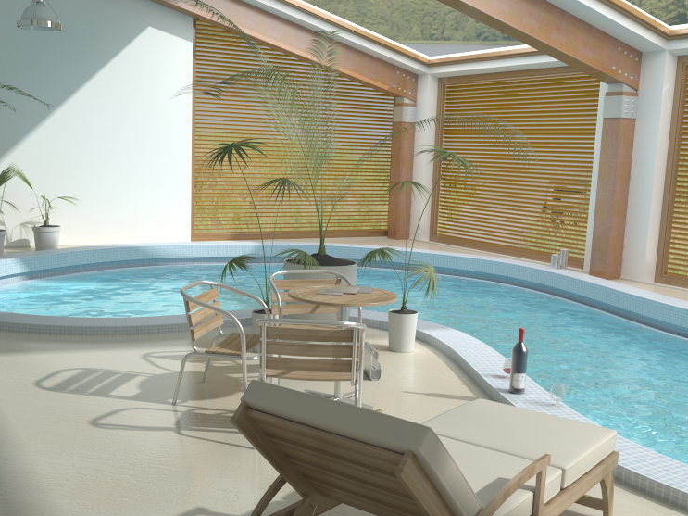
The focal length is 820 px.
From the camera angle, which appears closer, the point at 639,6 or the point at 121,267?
the point at 121,267

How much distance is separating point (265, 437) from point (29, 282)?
904cm

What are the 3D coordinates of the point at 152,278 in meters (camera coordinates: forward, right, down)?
(11.59, -2.73, 0.29)

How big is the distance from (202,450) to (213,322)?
123 centimetres

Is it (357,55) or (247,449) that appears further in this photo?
(357,55)

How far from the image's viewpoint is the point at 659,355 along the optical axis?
26.9 ft

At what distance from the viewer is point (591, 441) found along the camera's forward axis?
11.5 ft

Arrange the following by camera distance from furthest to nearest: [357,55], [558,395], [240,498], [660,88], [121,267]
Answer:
1. [357,55]
2. [121,267]
3. [660,88]
4. [558,395]
5. [240,498]

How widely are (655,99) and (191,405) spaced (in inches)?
328

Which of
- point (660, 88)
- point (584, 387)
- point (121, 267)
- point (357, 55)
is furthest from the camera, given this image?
point (357, 55)

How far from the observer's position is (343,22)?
13893mm

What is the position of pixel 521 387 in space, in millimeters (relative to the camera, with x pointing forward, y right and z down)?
(5434, 1173, 858)

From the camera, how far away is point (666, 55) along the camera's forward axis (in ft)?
35.7

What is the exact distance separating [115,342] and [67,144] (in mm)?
6737

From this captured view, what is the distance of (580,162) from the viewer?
12784 millimetres

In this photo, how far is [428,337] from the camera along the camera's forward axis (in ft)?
23.4

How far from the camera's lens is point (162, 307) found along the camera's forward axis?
9.56 m

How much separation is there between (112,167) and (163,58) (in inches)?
75.6

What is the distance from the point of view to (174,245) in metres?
12.8

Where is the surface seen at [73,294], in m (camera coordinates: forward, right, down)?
(10.15, -3.38, 0.45)

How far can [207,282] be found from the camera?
218 inches

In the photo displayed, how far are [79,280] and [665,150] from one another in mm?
8098

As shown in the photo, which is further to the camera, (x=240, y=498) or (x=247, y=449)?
(x=247, y=449)
